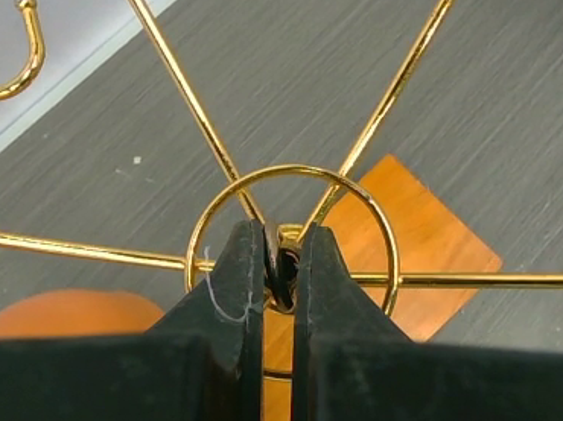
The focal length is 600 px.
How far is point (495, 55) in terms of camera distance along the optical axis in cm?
53.3

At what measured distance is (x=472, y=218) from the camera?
491 mm

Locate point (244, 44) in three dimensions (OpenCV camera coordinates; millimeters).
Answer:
(-36, -161, 566)

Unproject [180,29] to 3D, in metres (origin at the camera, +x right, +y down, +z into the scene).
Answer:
(-0.100, -0.180, 0.580)

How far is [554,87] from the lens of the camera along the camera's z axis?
51.7cm

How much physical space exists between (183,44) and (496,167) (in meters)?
0.315

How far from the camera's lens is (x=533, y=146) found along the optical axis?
1.652ft

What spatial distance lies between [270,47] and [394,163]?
172 mm

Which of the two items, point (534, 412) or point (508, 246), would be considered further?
point (508, 246)

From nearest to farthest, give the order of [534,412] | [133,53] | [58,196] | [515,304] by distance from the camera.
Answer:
[534,412]
[515,304]
[58,196]
[133,53]

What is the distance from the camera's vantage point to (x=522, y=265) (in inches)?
18.72

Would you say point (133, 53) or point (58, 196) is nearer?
point (58, 196)

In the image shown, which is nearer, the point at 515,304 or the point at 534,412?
the point at 534,412

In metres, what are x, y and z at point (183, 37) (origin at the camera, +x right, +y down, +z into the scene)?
(-0.096, -0.171, 0.576)

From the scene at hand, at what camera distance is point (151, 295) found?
0.502 m

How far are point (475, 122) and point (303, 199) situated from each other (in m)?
0.166

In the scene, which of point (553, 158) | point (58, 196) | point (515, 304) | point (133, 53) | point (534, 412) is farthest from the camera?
point (133, 53)

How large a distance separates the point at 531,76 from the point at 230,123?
275mm

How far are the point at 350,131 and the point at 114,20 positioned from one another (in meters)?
0.265

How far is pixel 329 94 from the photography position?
54.0 centimetres

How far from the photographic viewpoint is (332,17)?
1.851 feet

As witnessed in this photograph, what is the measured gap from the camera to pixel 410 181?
485 millimetres

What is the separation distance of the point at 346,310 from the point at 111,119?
0.507 metres
